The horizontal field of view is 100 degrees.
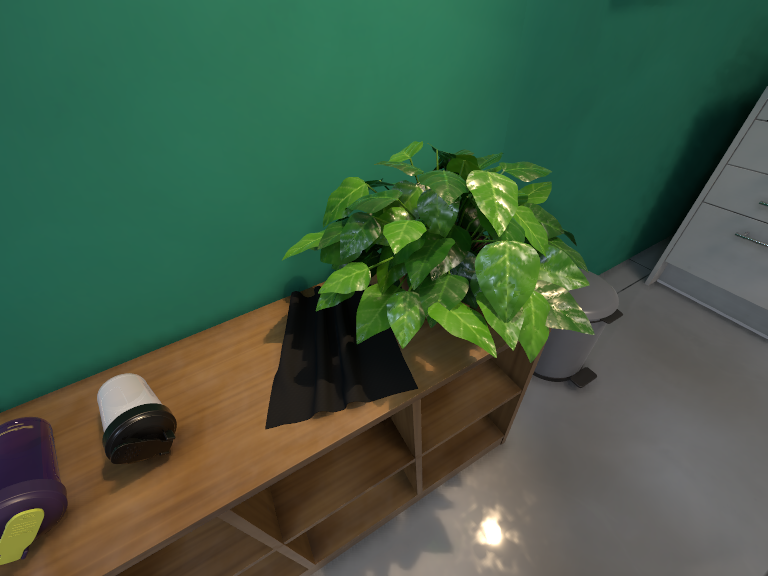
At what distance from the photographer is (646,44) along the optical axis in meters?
0.853

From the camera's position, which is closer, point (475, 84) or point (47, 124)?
point (47, 124)

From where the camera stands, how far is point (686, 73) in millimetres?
1010

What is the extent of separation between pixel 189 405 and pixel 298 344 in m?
0.209

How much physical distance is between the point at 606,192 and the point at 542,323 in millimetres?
1028

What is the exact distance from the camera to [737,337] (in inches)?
50.68

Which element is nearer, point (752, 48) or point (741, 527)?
point (741, 527)

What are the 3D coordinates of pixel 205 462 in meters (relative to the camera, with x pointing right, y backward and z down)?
(-0.272, -0.490, 0.266)

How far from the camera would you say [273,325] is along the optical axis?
687 millimetres

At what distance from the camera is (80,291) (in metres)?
0.541

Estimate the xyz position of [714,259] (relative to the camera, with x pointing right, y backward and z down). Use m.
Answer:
(1.306, -1.269, -0.113)

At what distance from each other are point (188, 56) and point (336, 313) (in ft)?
1.522

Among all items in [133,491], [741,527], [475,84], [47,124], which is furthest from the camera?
[741,527]

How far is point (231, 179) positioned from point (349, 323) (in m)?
0.343

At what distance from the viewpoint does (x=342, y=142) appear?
611 millimetres

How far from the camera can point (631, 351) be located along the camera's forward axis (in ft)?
4.208

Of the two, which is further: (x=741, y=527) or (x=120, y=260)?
(x=741, y=527)

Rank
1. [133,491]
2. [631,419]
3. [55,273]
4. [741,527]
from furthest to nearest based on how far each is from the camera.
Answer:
1. [631,419]
2. [741,527]
3. [55,273]
4. [133,491]

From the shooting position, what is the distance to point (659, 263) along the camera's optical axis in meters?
1.451

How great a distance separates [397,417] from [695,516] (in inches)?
35.93

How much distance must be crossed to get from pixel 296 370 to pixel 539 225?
0.495 metres

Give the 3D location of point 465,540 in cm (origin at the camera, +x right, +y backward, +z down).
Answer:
(22.7, -89.4, 70.3)

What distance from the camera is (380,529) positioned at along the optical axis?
3.049 feet
